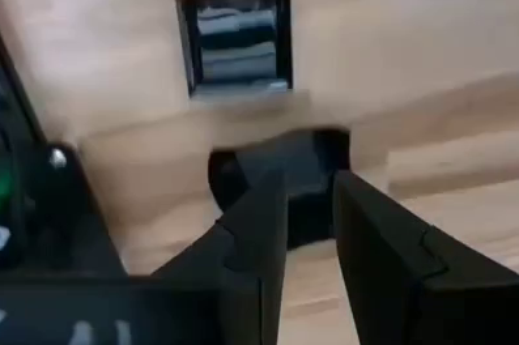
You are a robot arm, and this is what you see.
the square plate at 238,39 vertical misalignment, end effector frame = Up: 1.3cm.
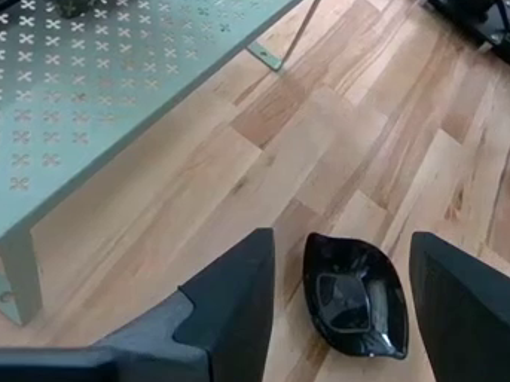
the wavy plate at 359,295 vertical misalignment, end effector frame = Down: 15.9cm.
